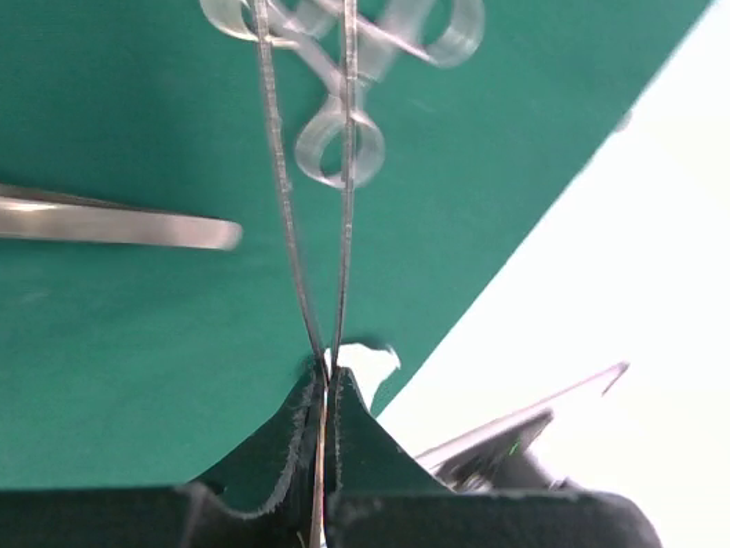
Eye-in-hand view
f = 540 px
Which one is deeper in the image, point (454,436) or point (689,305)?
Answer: point (689,305)
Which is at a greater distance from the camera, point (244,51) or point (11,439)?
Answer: point (11,439)
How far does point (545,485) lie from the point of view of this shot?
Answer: ~568 mm
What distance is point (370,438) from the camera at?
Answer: ~92 mm
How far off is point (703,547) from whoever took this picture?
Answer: ~740 mm
